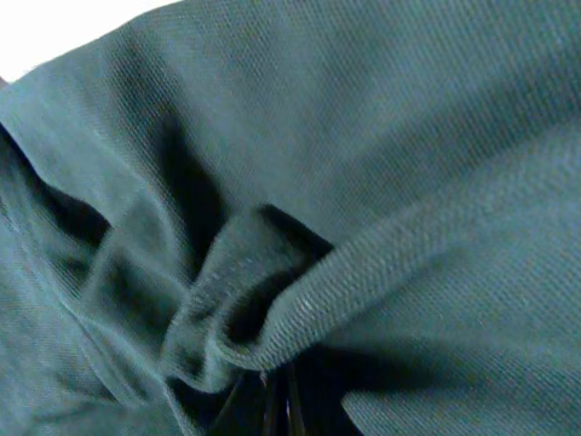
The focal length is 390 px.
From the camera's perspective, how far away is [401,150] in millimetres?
77

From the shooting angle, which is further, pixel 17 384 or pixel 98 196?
pixel 17 384

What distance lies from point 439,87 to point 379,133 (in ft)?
0.044

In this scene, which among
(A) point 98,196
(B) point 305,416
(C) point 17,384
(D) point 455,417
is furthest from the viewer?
(C) point 17,384

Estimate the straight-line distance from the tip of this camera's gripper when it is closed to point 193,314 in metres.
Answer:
0.026

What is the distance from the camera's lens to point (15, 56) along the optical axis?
0.125m

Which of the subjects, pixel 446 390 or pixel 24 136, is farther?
pixel 24 136

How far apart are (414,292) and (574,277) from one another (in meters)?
0.027

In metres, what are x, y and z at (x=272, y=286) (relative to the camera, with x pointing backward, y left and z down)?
(-0.091, 0.004, 0.016)

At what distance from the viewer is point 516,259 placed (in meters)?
0.070

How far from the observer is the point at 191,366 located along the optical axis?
10.2 cm

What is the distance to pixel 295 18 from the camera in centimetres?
7.7

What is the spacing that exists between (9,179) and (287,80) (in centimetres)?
10.1

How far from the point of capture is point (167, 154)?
98mm

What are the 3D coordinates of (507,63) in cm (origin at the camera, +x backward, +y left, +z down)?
(-6.6, -3.7, -2.6)

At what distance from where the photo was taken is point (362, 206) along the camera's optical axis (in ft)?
0.274

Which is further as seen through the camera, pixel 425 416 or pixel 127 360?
pixel 127 360

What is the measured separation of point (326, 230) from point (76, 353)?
0.322 ft

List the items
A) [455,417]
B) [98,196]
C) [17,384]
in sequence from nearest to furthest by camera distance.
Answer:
[455,417], [98,196], [17,384]

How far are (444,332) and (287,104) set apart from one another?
0.058m

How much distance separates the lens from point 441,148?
74 mm

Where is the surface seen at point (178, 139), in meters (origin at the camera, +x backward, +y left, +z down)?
(-0.097, 0.028, -0.019)

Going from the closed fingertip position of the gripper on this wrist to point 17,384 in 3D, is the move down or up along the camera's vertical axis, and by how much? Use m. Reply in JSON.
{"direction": "down", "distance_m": 0.025}

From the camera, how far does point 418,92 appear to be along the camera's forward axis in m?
0.073

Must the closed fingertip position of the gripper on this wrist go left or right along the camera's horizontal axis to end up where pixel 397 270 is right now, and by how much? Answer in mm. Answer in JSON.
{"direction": "right", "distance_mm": 21}

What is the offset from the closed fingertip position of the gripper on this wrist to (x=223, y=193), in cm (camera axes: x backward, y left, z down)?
(-0.5, 1.7, -4.1)
